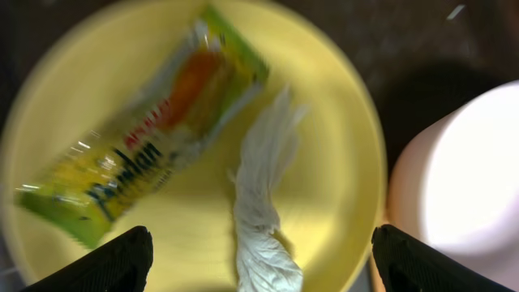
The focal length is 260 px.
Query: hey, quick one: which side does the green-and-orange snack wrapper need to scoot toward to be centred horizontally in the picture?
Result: right
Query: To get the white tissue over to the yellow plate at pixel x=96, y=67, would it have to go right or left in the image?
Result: left
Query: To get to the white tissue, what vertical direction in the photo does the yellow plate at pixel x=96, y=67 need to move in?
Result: down
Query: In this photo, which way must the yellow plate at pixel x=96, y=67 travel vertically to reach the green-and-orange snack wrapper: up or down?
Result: down
